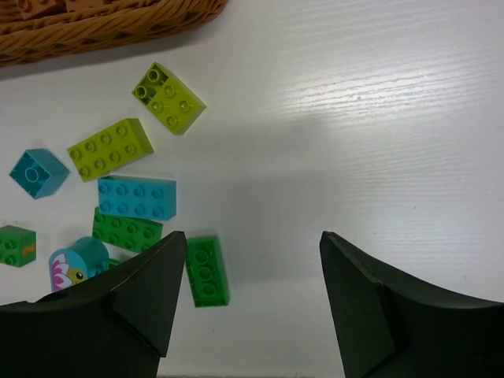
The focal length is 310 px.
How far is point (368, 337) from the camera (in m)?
0.089
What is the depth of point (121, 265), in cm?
10.1
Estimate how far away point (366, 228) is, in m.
0.253
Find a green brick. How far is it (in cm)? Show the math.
Pixel: (207, 270)
Edge pixels: (199, 236), (212, 305)
Size in the image = √((212 - 199)² + (305 - 236)²) = 70 px
Real size ≈ 6.5 cm
Depth = focal length · real size / size in the image = 310 · 6.5 / 70 = 28.8 cm
